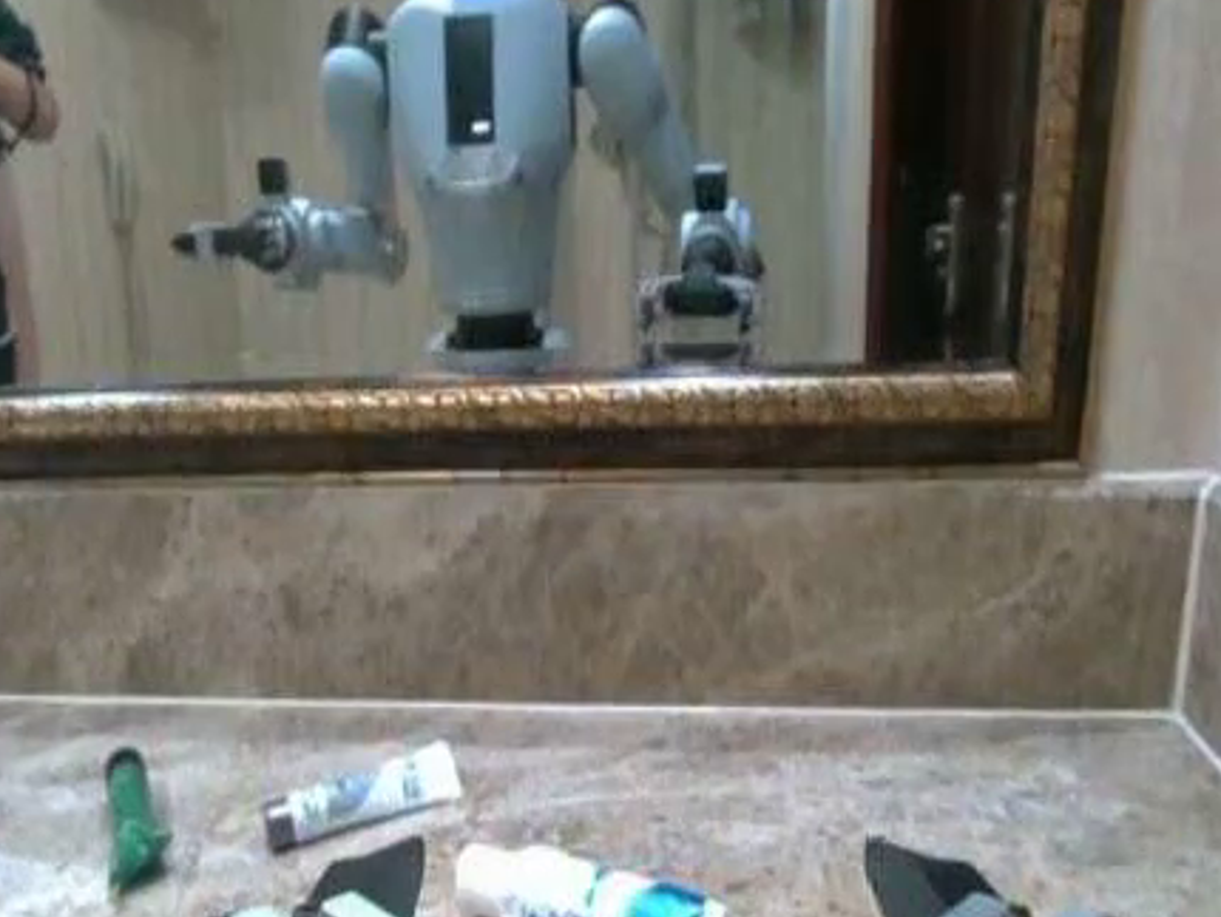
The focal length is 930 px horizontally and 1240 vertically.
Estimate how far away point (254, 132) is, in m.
1.549
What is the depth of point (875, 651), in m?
0.636
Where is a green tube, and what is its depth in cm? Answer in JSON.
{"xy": [140, 838], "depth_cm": 51.8}
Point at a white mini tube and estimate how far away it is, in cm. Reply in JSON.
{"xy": [415, 782], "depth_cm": 57.1}
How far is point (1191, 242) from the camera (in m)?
0.569
